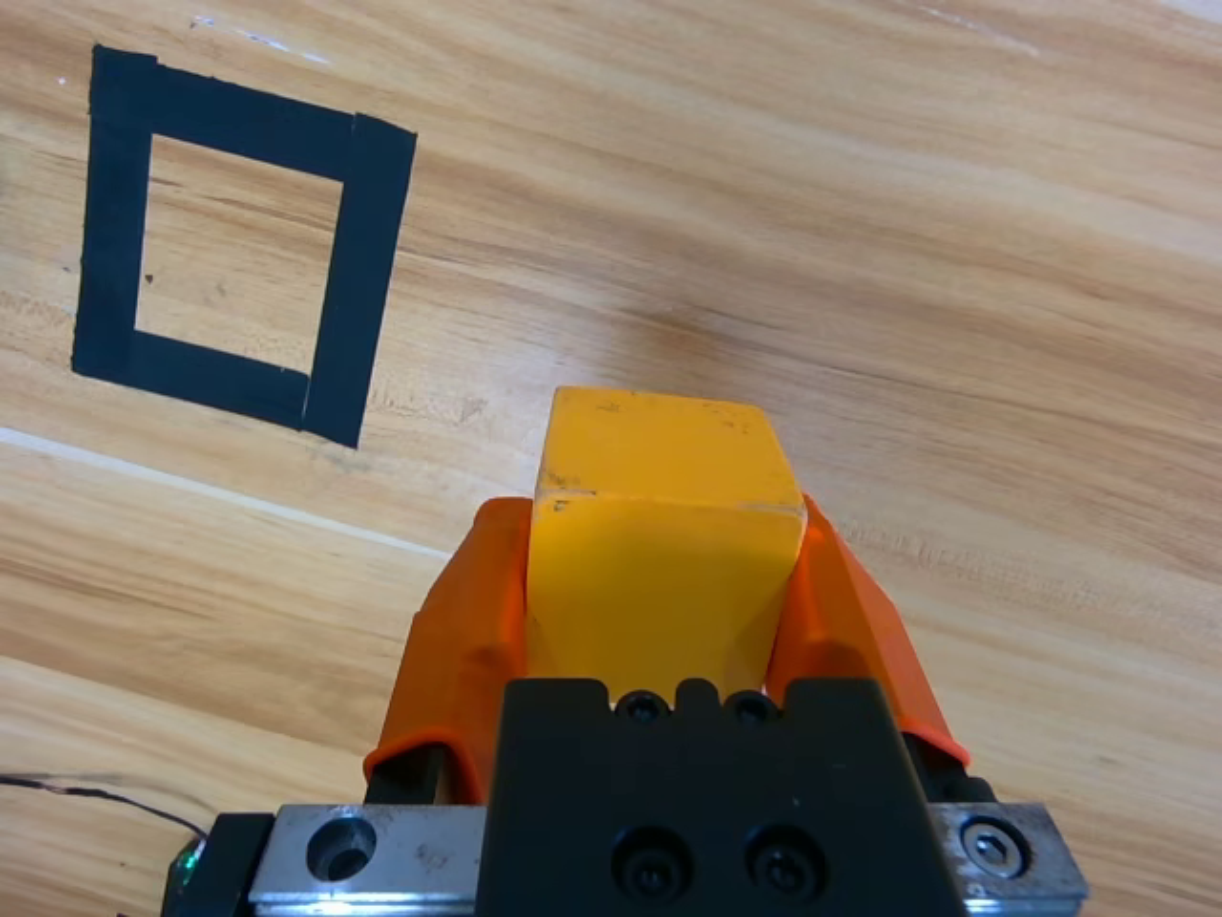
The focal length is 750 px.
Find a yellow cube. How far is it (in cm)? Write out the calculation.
Location: (669, 526)
Edges: (531, 533), (792, 563)
Size in pixels = sqrt((792 - 531)^2 + (563 - 533)^2) = 263 px
Physical size ≈ 4.3 cm
Depth = focal length * physical size / size in pixels = 750 * 4.3 / 263 = 12.3 cm
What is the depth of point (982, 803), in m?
0.080
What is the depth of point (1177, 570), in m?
0.243
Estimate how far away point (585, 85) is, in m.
0.218
